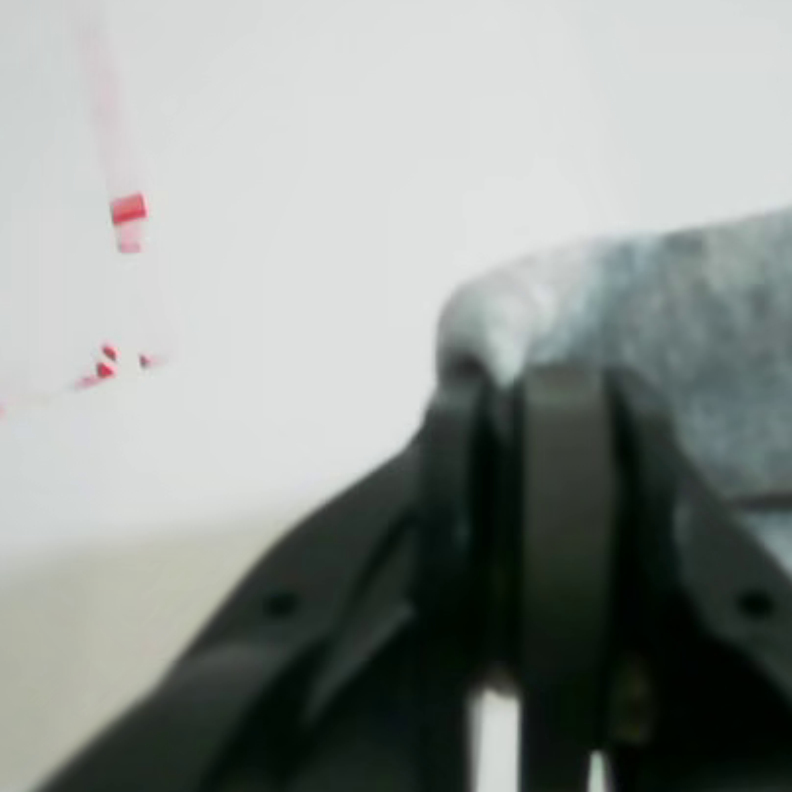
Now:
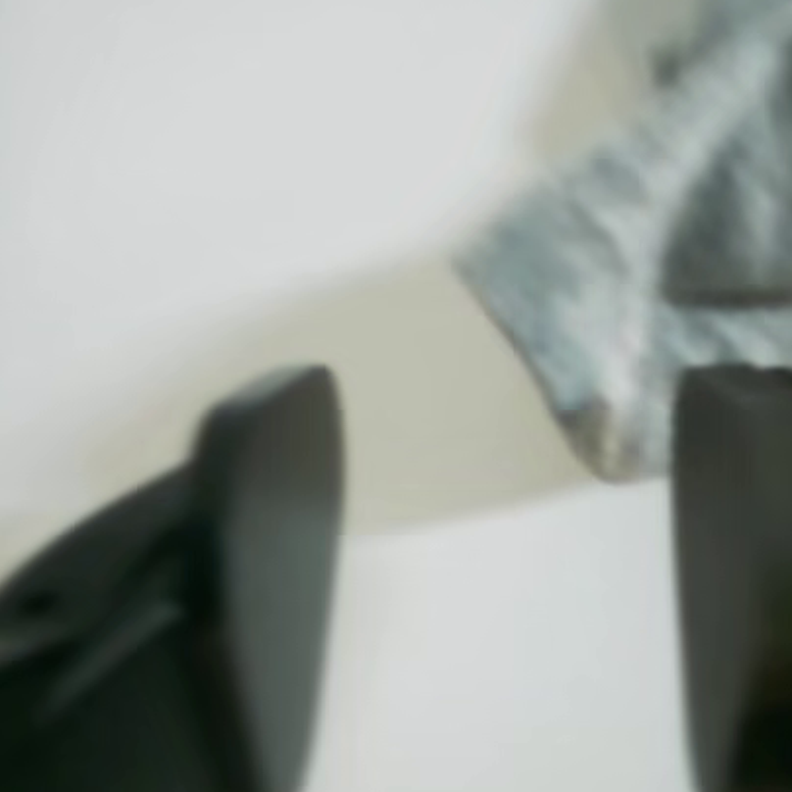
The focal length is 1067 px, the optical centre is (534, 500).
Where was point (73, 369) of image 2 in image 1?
out of view
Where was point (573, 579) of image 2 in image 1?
out of view
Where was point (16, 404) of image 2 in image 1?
out of view
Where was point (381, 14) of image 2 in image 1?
hidden
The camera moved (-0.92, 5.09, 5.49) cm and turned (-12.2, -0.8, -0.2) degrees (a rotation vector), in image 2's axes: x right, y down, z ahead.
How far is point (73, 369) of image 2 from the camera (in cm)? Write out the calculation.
Same point in image 1: out of view, so can't triangulate
Estimated depth: about 19.9 cm
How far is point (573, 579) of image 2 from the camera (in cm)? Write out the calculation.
Same point in image 1: out of view, so can't triangulate
Estimated depth: about 17.6 cm
